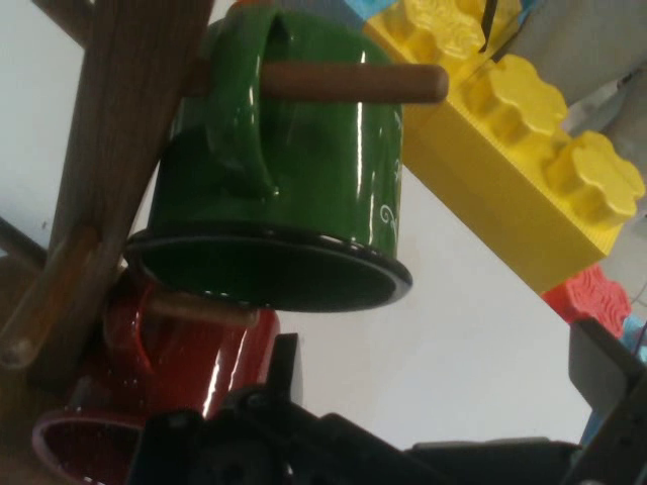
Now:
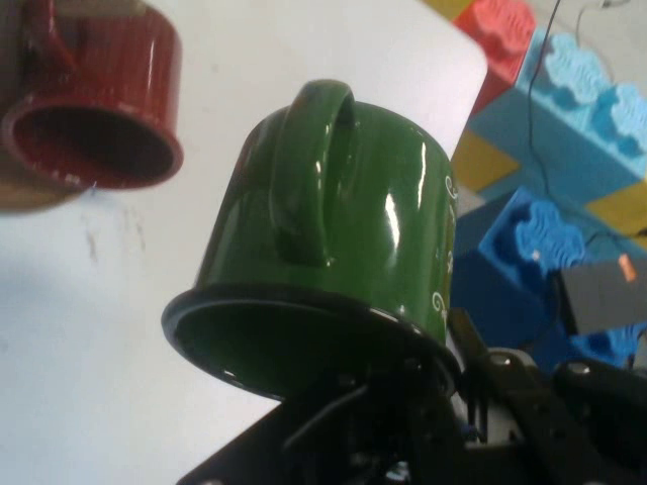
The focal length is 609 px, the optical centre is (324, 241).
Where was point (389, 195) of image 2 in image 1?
moved
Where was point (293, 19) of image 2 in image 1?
hidden
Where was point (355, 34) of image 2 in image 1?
[458, 323]
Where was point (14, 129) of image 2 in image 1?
[46, 433]
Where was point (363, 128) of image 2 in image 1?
moved
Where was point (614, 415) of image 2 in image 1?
moved
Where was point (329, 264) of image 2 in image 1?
moved
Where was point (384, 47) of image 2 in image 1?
[489, 342]
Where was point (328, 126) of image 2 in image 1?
moved
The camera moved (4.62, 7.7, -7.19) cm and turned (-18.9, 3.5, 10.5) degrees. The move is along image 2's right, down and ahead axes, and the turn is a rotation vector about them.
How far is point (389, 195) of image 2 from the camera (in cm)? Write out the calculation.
In image 1: it moved, so can't triangulate
Depth ≈ 15.3 cm
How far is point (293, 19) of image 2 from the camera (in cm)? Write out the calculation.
In image 1: hidden, so can't triangulate
Depth ≈ 55.7 cm
